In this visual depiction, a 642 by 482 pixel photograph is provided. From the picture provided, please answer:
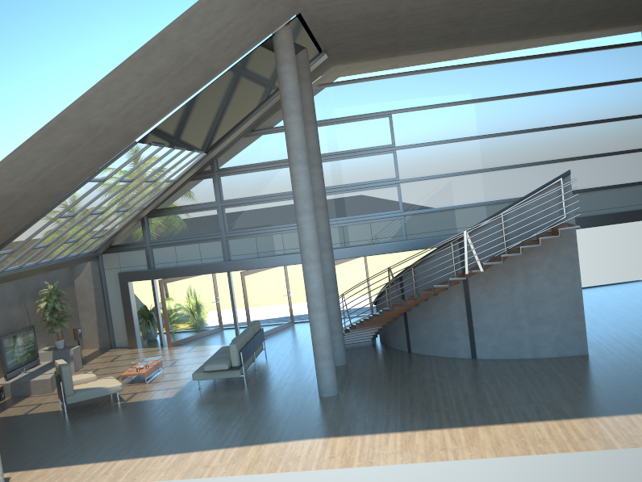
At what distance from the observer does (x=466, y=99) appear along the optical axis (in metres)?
19.3

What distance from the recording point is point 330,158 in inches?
764

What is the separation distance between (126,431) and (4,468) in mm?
2118

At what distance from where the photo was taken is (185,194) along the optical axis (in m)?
20.2

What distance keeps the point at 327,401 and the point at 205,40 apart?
6701 millimetres

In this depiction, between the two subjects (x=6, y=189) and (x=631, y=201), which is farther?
(x=631, y=201)

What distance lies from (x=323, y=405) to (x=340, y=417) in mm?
872

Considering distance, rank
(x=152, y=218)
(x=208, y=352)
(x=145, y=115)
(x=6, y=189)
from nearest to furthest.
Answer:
(x=6, y=189) → (x=145, y=115) → (x=208, y=352) → (x=152, y=218)

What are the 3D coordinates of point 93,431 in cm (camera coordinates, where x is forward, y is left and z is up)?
(1305, 420, -352)

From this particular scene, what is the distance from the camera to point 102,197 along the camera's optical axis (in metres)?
15.6

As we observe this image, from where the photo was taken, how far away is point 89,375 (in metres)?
15.3

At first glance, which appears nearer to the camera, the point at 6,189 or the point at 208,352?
the point at 6,189

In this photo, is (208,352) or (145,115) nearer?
(145,115)

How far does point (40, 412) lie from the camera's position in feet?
48.7

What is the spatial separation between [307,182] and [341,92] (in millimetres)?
6765

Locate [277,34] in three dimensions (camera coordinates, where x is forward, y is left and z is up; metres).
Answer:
(13.07, 0.80, 3.77)

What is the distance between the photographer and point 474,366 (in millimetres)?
14410

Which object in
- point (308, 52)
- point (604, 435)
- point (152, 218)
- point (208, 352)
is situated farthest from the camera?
point (152, 218)

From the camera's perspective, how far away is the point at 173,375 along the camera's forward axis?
16860 mm

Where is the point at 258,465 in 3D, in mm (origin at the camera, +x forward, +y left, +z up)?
(10395, 914, -3279)

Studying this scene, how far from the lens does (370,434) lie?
11136 millimetres

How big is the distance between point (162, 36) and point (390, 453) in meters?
6.71

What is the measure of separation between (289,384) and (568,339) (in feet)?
18.4
